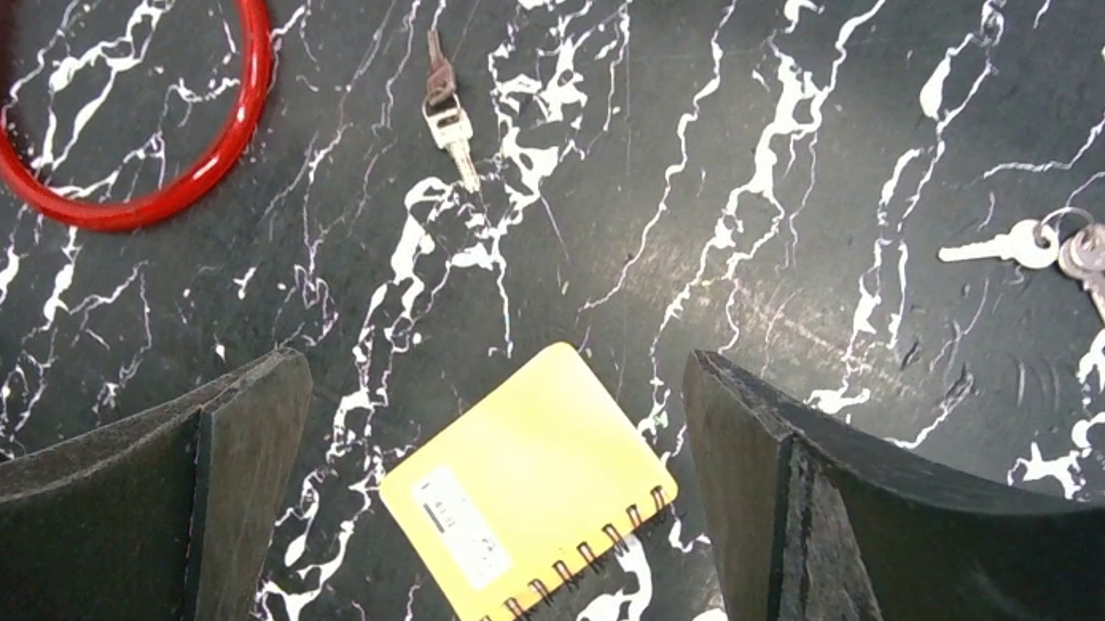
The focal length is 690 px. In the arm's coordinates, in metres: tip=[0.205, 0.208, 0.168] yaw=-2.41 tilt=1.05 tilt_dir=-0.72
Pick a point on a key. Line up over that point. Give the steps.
Key: pixel (1015, 246)
Going straight down, the gripper lands at: (572, 382)
Offset right in the image ≈ 0.180 m
Offset up in the image ≈ 0.054 m
Image right, in the arm's axes = (cos(yaw), sin(yaw)) = (cos(-2.41), sin(-2.41)) = (-0.744, -0.668)
Image up, in the arm's axes = (-sin(yaw), cos(yaw)) = (0.668, -0.744)
Move = offset right × image right + offset up × image up = 0.180 × (-0.744, -0.668) + 0.054 × (0.668, -0.744) = (-0.098, -0.160) m
New position = tip + move = (0.205, 0.208) + (-0.098, -0.160) = (0.107, 0.048) m
Distance to move = √((-0.098)² + (-0.160)²) = 0.188 m
Already lined up (within 0.02 m)? 0.188 ≥ 0.02, so no
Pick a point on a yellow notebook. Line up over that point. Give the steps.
Yellow notebook: pixel (527, 488)
Going straight down, the gripper lands at: (572, 382)
Offset right in the image ≈ -0.019 m
Offset up in the image ≈ -0.044 m
Image right, in the arm's axes = (cos(yaw), sin(yaw)) = (cos(-2.41), sin(-2.41)) = (-0.744, -0.668)
Image up, in the arm's axes = (-sin(yaw), cos(yaw)) = (0.668, -0.744)
Move = offset right × image right + offset up × image up = -0.019 × (-0.744, -0.668) + (-0.044) × (0.668, -0.744) = (-0.015, 0.045) m
New position = tip + move = (0.205, 0.208) + (-0.015, 0.045) = (0.190, 0.253) m
Distance to move = √((-0.015)² + 0.045²) = 0.047 m
Already lined up (within 0.02 m)? 0.047 ≥ 0.02, so no
